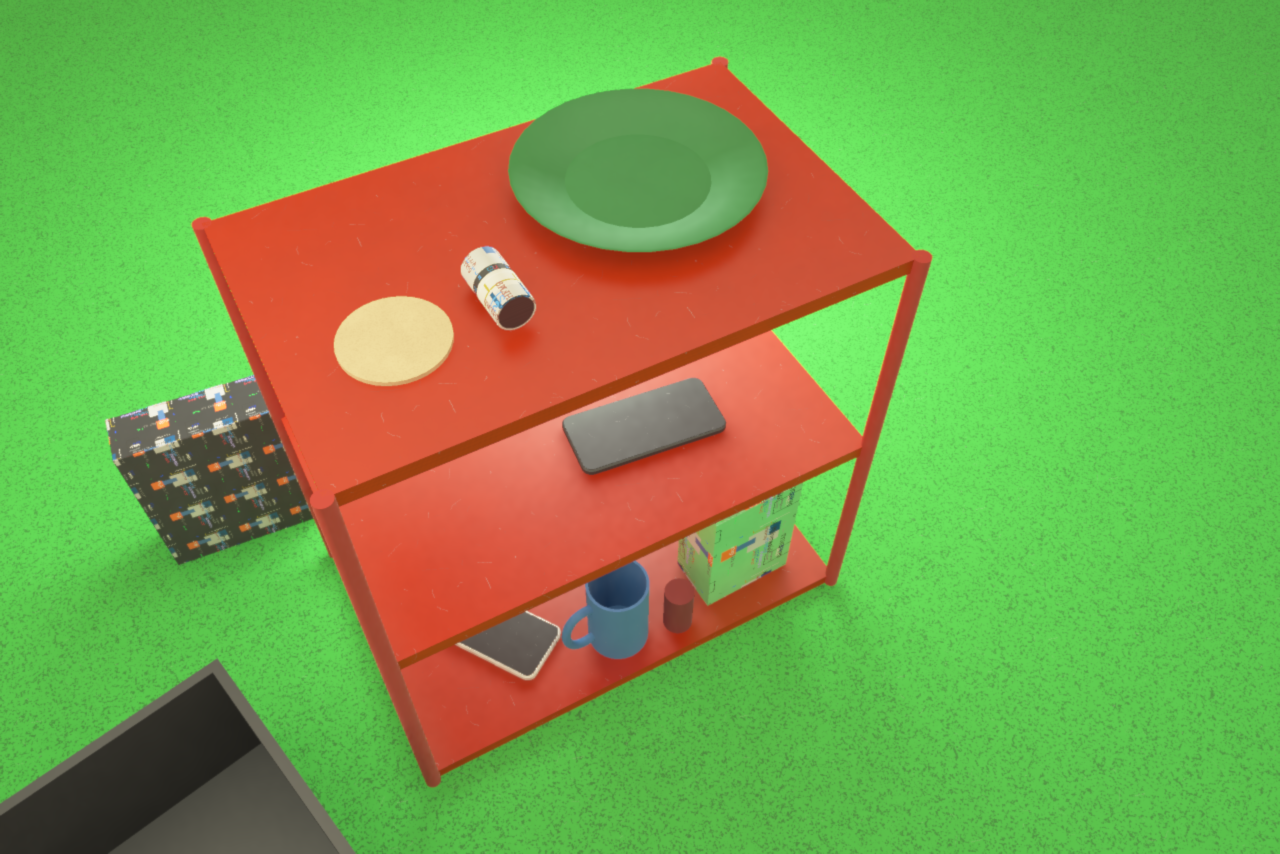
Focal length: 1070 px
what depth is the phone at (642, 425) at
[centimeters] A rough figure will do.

105

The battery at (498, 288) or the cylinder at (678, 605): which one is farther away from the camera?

cylinder

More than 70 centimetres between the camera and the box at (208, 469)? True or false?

true

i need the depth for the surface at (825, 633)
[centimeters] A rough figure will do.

121

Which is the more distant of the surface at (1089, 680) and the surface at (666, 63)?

surface at (666, 63)

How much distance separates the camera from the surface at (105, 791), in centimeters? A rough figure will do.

98

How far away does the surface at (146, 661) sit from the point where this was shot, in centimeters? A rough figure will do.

118

